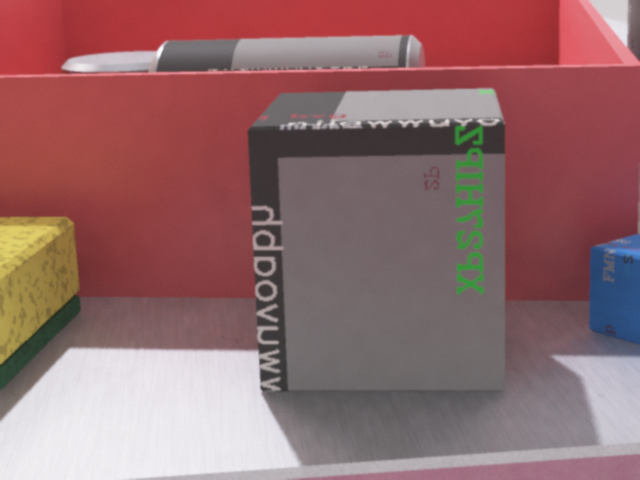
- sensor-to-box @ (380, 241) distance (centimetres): 33.0
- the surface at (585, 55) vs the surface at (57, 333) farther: surface at (585, 55)
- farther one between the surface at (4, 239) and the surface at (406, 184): surface at (4, 239)
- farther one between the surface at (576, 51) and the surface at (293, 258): surface at (576, 51)
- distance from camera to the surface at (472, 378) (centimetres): 33.7
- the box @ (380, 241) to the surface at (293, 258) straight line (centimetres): 2.3
